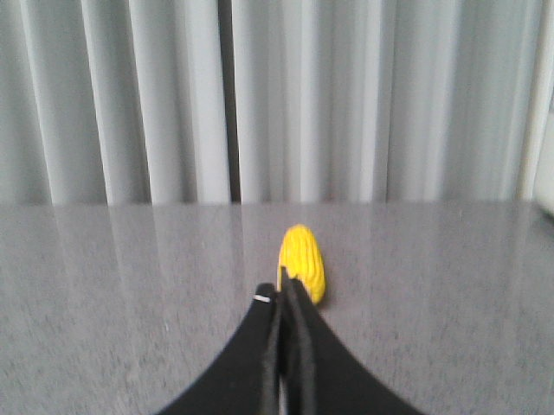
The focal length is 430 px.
> Is the corn leftward or rightward of the gripper?
right
> Still short of the corn after the jaws advance 41cm straight ahead? Reply YES or NO.
NO
